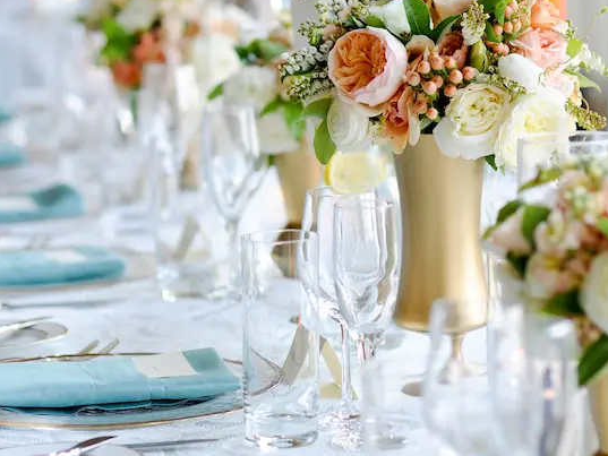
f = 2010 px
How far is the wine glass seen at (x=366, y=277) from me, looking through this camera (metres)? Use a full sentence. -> From the lens, the wine glass seen at (x=366, y=277) is about 1.713 m away.
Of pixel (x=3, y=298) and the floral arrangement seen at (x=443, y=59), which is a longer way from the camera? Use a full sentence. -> Of pixel (x=3, y=298) and the floral arrangement seen at (x=443, y=59), the one sitting further away is pixel (x=3, y=298).
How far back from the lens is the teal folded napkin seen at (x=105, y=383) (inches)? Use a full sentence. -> The range from the camera to the teal folded napkin seen at (x=105, y=383) is 70.4 in.
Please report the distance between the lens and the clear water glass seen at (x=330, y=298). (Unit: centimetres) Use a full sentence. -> The z-distance from the camera to the clear water glass seen at (x=330, y=298) is 174.3 cm.
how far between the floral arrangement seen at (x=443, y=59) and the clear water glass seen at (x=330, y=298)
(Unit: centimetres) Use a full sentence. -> As the crow flies, the floral arrangement seen at (x=443, y=59) to the clear water glass seen at (x=330, y=298) is 27.3 cm.
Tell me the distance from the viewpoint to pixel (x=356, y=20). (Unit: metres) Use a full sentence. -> Pixel (x=356, y=20) appears at a camera distance of 1.917 m.
